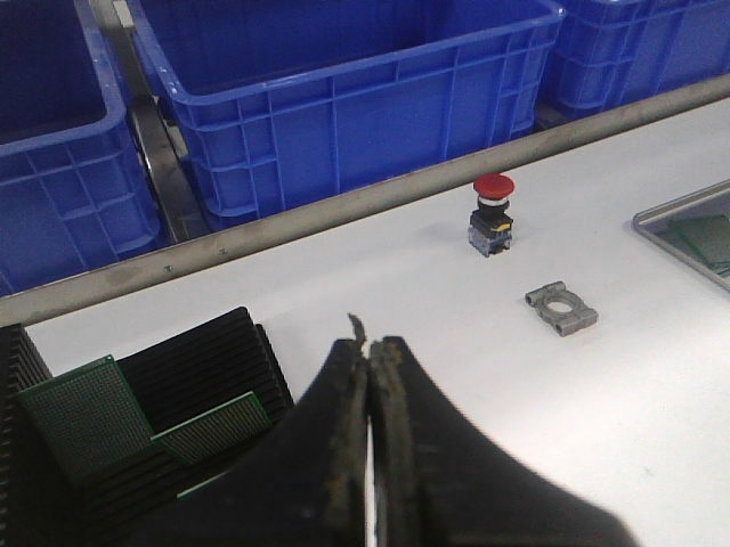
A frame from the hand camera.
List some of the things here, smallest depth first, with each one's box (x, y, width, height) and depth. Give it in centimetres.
black ribbed tray: [0, 325, 75, 222], 32.4 cm
black ribbed tray: [119, 308, 174, 125], 43.6 cm
gray metal bracket: [525, 281, 73, 55], 48.5 cm
blue plastic crate: [0, 0, 161, 295], 49.5 cm
blue plastic crate: [128, 0, 435, 223], 52.1 cm
red emergency stop button: [473, 173, 41, 28], 54.0 cm
gray metal tray: [633, 180, 97, 111], 58.6 cm
blue plastic crate: [540, 0, 190, 120], 68.5 cm

